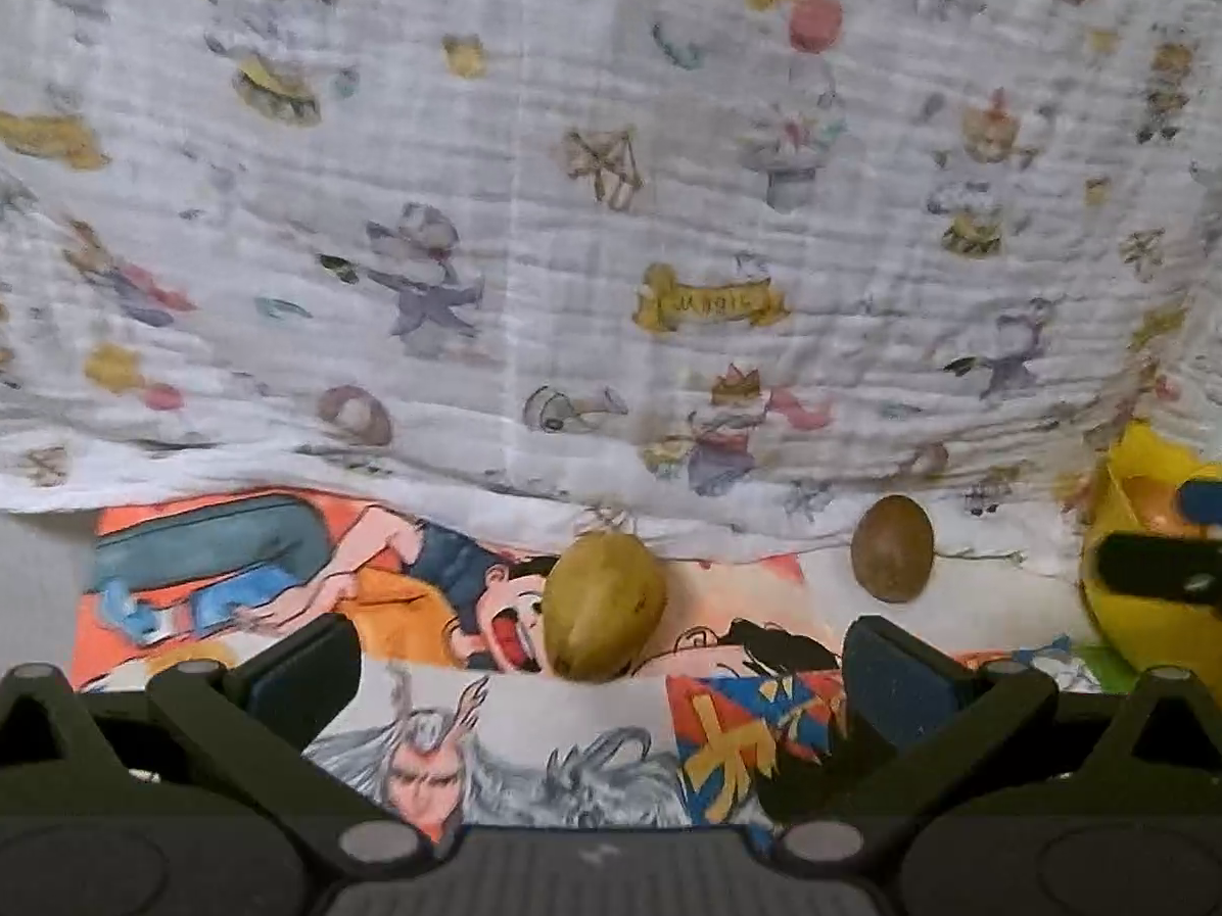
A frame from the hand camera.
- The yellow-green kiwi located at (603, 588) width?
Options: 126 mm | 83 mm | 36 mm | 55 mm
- 55 mm
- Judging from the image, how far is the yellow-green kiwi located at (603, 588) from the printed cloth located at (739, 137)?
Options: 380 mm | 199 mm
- 199 mm
